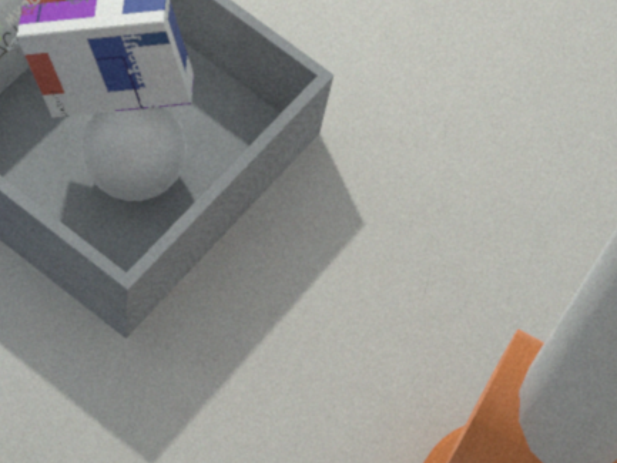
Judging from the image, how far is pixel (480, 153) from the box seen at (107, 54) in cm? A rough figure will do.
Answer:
28 cm.
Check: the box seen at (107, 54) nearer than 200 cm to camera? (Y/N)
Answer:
Y.
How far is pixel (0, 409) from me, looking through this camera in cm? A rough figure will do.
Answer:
96 cm.
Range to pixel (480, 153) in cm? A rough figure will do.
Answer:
108 cm.
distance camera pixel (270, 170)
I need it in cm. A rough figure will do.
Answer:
102 cm.
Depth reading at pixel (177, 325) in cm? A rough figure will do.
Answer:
100 cm.
